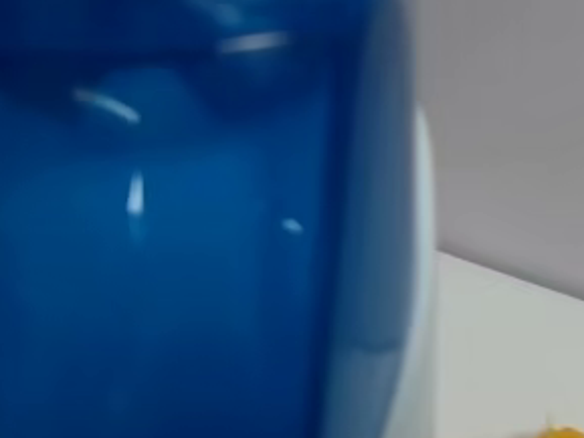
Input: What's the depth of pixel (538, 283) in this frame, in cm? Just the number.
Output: 41.1
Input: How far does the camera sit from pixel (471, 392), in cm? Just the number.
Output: 37.8
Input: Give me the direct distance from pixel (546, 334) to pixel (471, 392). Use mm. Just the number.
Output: 37
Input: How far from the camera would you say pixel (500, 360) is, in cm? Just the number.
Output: 38.7
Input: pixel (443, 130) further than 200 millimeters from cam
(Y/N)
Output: Y
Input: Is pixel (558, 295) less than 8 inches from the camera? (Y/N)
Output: N
